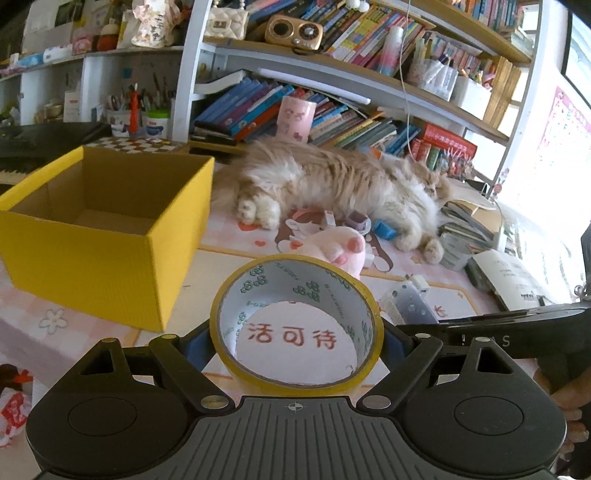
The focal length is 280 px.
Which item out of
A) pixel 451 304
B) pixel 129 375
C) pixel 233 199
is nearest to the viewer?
pixel 129 375

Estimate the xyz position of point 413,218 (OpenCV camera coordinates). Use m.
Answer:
(0.239, -0.075, 0.532)

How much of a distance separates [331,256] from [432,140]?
25.16 inches

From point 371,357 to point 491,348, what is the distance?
1.98 inches

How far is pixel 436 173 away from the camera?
598 mm

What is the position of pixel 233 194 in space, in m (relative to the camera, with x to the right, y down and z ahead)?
(-0.114, -0.107, 0.475)

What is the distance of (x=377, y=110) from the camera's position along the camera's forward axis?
714 millimetres

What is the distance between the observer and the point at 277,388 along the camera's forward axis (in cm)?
9.6

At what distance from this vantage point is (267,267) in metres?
0.15

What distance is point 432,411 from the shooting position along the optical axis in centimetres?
5.2

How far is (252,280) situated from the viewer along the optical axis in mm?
150

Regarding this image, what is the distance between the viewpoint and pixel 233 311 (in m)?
0.14

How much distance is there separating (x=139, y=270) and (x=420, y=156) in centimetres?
82.9

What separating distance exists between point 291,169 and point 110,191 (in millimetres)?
326

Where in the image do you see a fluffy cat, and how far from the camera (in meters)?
(344, 185), 0.520 meters

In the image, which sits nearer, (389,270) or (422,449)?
(422,449)

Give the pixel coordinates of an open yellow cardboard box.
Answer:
[107, 229]

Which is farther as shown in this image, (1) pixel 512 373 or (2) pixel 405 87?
(2) pixel 405 87

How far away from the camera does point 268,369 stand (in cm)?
24.9
